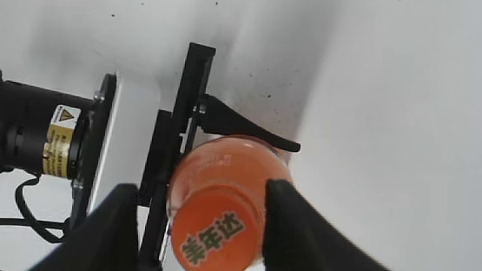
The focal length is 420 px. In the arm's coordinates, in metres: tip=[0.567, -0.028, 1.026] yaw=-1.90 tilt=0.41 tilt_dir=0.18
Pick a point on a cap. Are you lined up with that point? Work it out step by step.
Cap: at (214, 242)
Where the gripper would land: (210, 201)
Gap right in the image ≈ 0.001 m
Gap up in the image ≈ -0.012 m
Image right, in the arm's axes = (cos(yaw), sin(yaw)) = (cos(-1.90), sin(-1.90)) = (-0.323, -0.946)
Image up, in the arm's axes = (-sin(yaw), cos(yaw)) = (0.946, -0.323)
Move = gap right × image right + gap up × image up = 0.001 × (-0.323, -0.946) + (-0.012) × (0.946, -0.323) = (-0.012, 0.003) m
Goal = tip + move = (0.567, -0.028) + (-0.012, 0.003) = (0.555, -0.025) m
Distance to move = √((-0.012)² + 0.003²) = 0.012 m
Lined up (within 0.02 m)? 0.012 < 0.02, so yes
